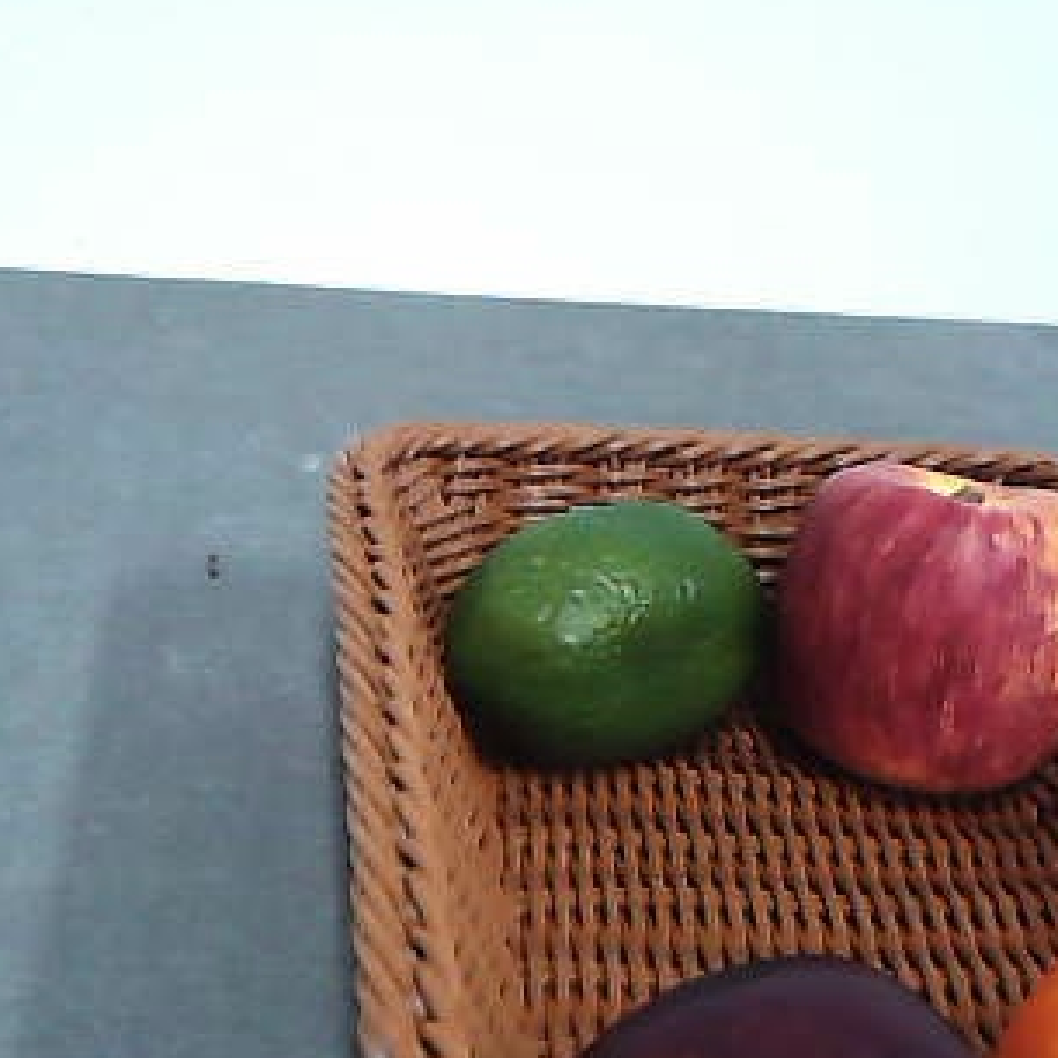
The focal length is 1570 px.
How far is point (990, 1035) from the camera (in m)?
0.301
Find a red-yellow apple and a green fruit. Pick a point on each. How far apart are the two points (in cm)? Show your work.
Red-yellow apple: pixel (945, 601), depth ≈ 32.8 cm
Green fruit: pixel (605, 633), depth ≈ 33.4 cm
Gap in the image plane ≈ 7.0 cm
Depth gap = 33.4 - 32.8 = 0.6 cm
Straight-line distance = √(gap in the image plane² + depth gap²) = √(7.0² + 0.6²) = 7.0 cm
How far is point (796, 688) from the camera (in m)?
0.358
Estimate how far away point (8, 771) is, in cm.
37.0
